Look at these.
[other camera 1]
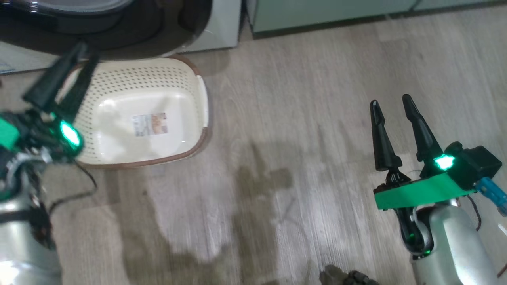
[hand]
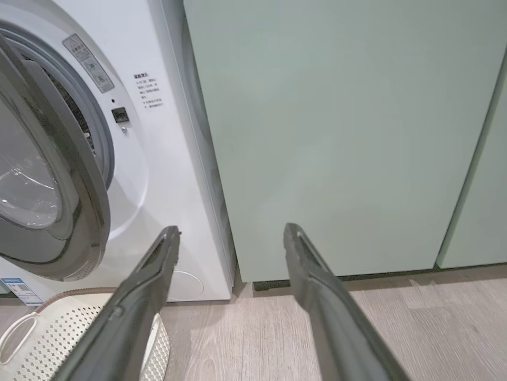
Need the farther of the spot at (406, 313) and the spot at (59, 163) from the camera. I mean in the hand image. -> the spot at (406, 313)
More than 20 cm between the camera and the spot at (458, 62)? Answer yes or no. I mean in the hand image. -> yes
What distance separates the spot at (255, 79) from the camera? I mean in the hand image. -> 35.9 cm
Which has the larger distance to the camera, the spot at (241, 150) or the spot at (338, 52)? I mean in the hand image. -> the spot at (241, 150)
